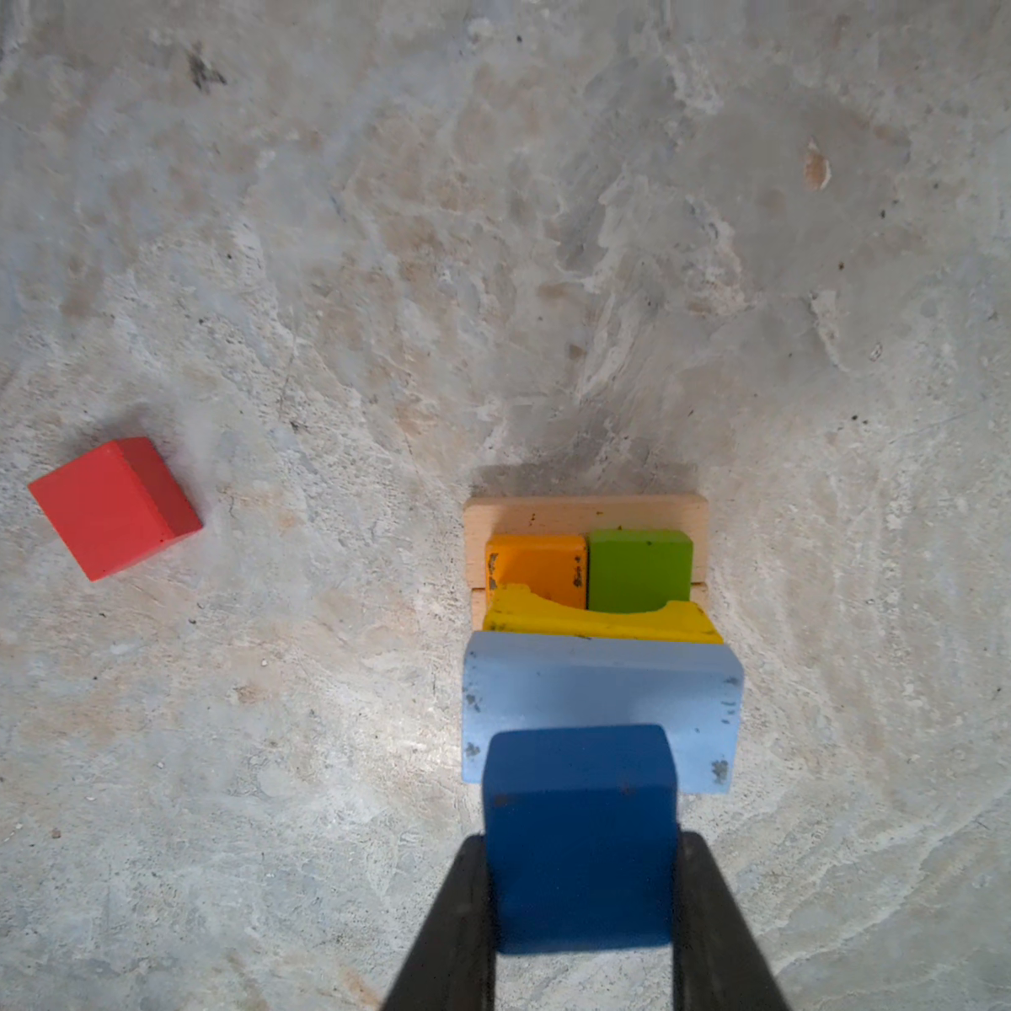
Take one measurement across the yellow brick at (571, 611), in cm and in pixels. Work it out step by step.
Real span ≈ 5.6 cm
Edge pixels: (488, 606), (709, 620)
Span in the image = √((709 - 488)² + (620 - 606)²) = 221 px
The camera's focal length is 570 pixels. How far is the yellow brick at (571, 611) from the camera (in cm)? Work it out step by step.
Depth = focal length × real span / span in the image = 570 × 5.6 / 221 = 14.4 cm
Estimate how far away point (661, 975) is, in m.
0.229
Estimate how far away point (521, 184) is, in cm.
16.6
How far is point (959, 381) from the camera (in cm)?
18.5
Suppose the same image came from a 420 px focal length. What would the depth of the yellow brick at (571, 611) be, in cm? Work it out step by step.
Depth = focal length × real span / span in the image = 420 × 5.6 / 221 = 10.6 cm
